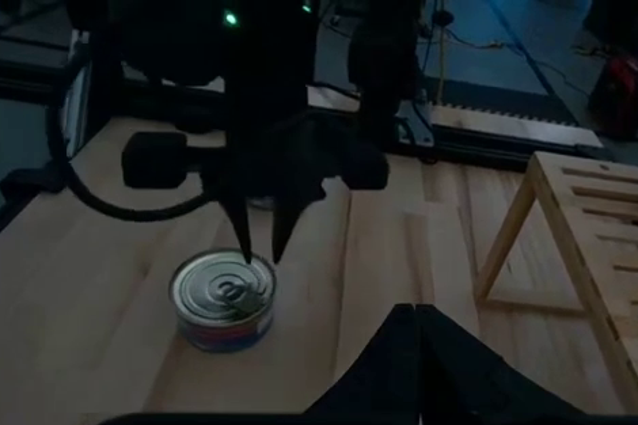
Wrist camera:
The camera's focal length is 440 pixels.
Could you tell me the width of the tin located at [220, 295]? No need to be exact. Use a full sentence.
Edge to edge, the tin located at [220, 295] spans 8 cm.

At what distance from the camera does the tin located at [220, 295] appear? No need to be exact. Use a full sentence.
Along the camera's viewing axis, the tin located at [220, 295] is 36 cm out.

